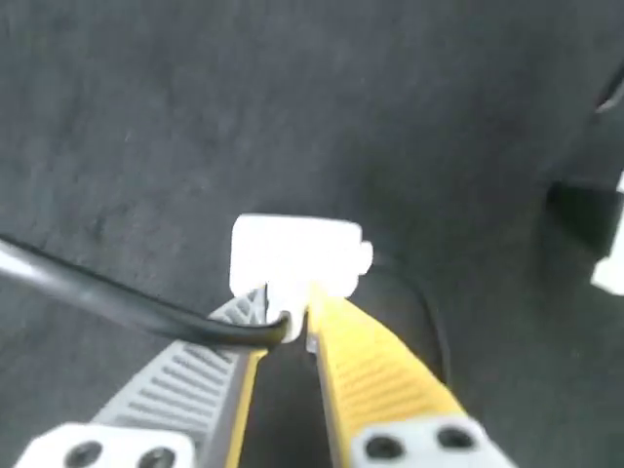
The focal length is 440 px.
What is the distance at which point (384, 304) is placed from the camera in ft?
0.662

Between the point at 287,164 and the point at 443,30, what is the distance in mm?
84

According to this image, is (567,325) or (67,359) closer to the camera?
(67,359)

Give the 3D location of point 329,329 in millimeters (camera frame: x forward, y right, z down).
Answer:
(113, 7, 25)

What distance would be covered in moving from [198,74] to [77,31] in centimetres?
4.5

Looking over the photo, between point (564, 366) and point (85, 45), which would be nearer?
point (85, 45)

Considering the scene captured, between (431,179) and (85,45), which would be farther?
(431,179)

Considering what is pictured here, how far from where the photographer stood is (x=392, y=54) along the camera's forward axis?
18.1 centimetres

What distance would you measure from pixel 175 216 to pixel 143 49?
0.212 feet

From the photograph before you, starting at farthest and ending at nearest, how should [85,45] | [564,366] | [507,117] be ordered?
1. [564,366]
2. [507,117]
3. [85,45]

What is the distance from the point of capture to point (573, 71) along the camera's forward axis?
0.632 feet

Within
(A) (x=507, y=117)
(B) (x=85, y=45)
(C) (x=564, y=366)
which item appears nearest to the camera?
(B) (x=85, y=45)

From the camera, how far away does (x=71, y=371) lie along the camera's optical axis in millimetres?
187

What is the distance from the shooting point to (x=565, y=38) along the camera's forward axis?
0.189 meters

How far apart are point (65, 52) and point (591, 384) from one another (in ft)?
0.929

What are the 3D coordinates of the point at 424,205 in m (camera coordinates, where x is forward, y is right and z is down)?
(0.195, 0.054, -0.011)

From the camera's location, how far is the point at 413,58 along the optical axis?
18.2 centimetres

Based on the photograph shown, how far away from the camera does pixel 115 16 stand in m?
0.164

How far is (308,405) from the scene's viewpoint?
20.6 centimetres

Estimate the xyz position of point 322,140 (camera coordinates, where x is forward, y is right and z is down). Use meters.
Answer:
(0.184, 0.008, -0.037)

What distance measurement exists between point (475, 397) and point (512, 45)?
0.533ft

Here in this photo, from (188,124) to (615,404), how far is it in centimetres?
25.5

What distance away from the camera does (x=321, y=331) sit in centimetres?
11.4
